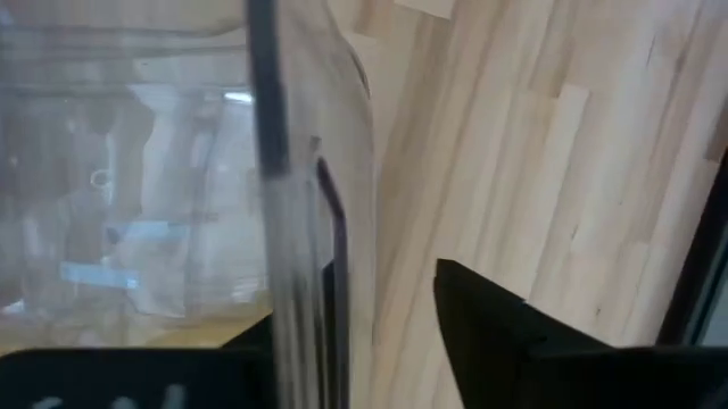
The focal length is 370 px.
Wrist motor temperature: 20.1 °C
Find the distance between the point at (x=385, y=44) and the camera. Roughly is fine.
About 258 millimeters.
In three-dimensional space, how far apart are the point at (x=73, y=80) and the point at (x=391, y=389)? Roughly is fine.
About 322 millimeters.
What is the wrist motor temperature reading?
20.1 °C
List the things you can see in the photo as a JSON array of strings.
["clear plastic container", "wooden surface", "black gripper fingers", "dark strip at the right edge"]
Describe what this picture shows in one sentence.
A close-up view from a gripper shows a clear plastic container on a light striped wooden surface, with dark gripper fingers along the bottom edge.
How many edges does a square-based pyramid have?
Eight edges
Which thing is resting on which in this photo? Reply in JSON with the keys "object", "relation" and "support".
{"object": "clear plastic container", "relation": "on", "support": "wooden surface"}
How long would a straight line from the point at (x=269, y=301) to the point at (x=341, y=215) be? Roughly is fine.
About 83 millimeters.
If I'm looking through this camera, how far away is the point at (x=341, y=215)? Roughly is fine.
About 268 millimeters.
